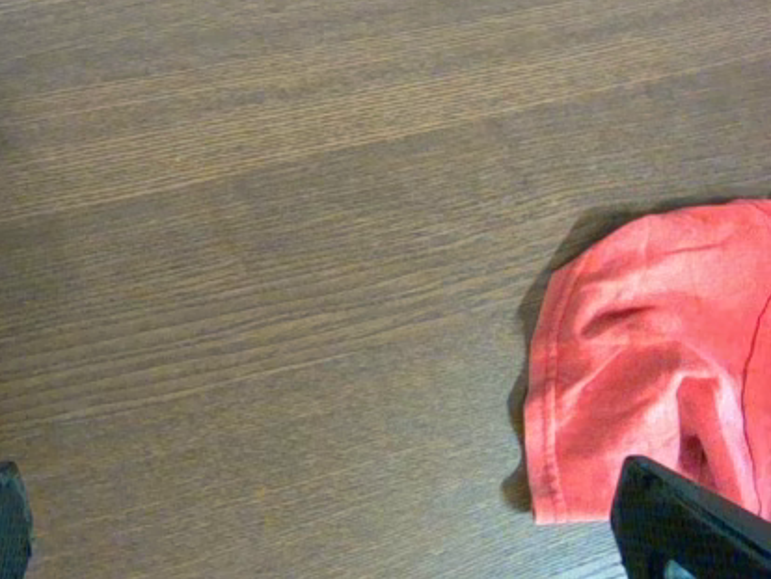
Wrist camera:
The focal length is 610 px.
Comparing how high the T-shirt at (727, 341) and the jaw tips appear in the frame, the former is higher.
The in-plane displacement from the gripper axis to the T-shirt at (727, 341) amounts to 21.2 cm right and 9.7 cm down.
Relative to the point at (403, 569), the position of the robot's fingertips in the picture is higher.
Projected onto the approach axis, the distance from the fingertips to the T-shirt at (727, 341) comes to 19.9 cm.
